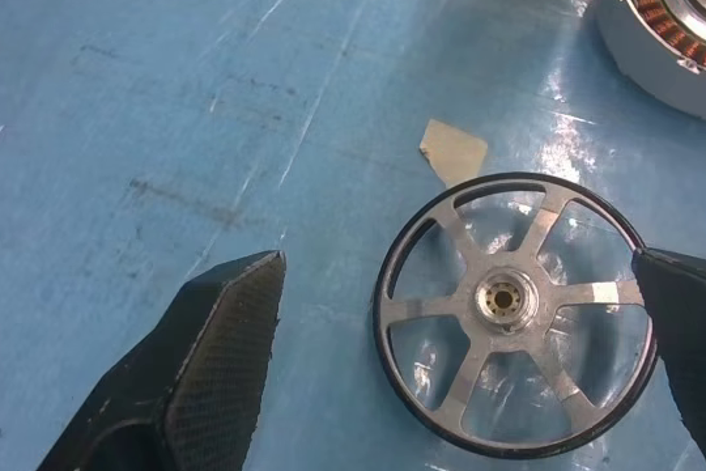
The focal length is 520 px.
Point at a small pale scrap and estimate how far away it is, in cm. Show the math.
Position in the image: (453, 149)
Endpoints: (420, 144), (480, 169)
Span in pixels = √((480 − 420)² + (169 − 144)²) = 65 px
True span ≈ 2.4 cm
Distance from the camera = focal length × true span / span in pixels = 520 × 2.4 / 65 = 19.2 cm
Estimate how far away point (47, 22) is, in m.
0.221
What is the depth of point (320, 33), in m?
0.208
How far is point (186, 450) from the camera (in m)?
0.062
